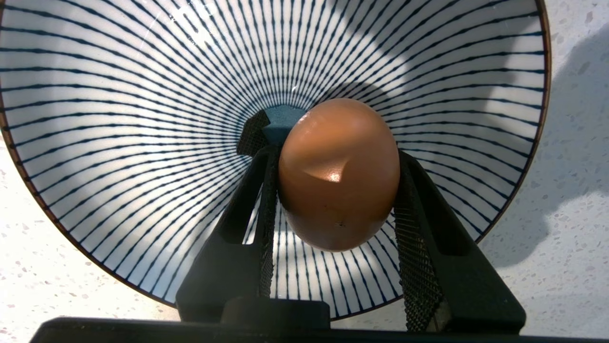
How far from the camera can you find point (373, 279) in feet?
0.51

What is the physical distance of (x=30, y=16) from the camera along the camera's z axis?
9.2 cm

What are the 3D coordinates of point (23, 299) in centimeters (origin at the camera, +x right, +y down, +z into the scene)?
(-16.4, 7.5, 17.7)

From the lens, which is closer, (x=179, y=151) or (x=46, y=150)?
(x=46, y=150)

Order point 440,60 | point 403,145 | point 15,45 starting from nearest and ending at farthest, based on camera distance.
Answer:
point 15,45 → point 440,60 → point 403,145

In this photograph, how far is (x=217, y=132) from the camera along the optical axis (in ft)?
0.45

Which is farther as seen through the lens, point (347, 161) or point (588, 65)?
point (588, 65)

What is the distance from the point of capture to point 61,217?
11.7 cm

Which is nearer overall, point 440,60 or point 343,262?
point 440,60

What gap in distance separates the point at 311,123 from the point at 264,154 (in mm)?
25

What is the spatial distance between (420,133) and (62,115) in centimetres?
14.1

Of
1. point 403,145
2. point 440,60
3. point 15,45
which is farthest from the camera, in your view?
point 403,145

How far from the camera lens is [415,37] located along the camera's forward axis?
0.12 meters

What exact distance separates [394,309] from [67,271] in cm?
19.8

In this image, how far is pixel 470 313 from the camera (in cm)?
6.5

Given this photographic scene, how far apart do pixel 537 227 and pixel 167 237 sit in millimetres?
196

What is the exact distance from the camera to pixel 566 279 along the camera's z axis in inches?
7.58

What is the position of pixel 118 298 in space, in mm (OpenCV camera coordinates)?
(-112, 76, 182)

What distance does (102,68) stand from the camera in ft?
0.36

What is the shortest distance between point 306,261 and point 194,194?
6.6cm

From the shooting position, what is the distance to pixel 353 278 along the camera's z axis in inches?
6.25

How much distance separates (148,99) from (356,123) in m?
0.08

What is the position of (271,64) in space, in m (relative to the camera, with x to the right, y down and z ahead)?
(-0.014, -0.044, 0.124)
